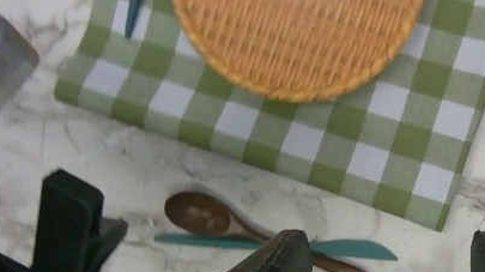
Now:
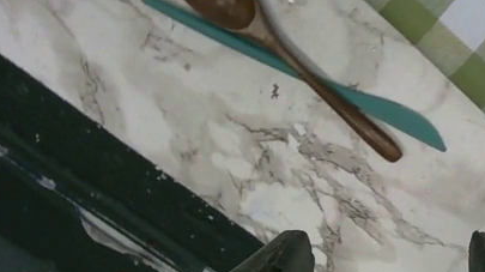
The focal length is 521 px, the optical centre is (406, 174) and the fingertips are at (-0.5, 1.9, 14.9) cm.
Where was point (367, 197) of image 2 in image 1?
out of view
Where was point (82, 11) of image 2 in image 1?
[117, 264]
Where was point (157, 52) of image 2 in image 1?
[174, 271]
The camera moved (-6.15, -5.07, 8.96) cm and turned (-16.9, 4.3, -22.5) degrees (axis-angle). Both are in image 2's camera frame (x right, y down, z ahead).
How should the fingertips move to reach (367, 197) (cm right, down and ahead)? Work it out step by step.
In image 1: out of view, so can't triangulate
Estimated depth: about 33.3 cm
Right of the camera = (x - centre x) * depth / focal length = (367 - 406) * 33.3 / 521 = -2.5 cm
Down from the camera = (y - centre y) * depth / focal length = (197 - 174) * 33.3 / 521 = 1.5 cm
Offset = (right, down, depth) - fingertips = (-2.5, 1.5, 33.3) - (-0.5, 1.9, 14.9) = (-2.0, -0.4, 18.4) cm
Between the fingers? no
